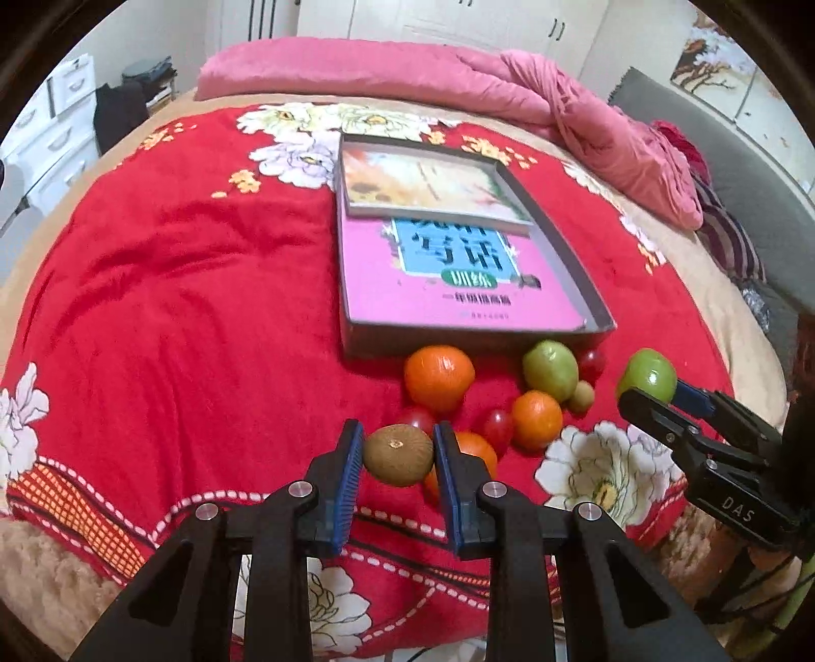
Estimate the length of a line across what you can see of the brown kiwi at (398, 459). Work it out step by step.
Physical size ~ 2.5 cm
Edge pixels: (398, 423), (398, 487)
Apparent size = 487 - 423 = 64 px
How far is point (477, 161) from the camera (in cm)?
37.2
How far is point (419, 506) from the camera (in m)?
0.159
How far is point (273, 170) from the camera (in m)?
0.277
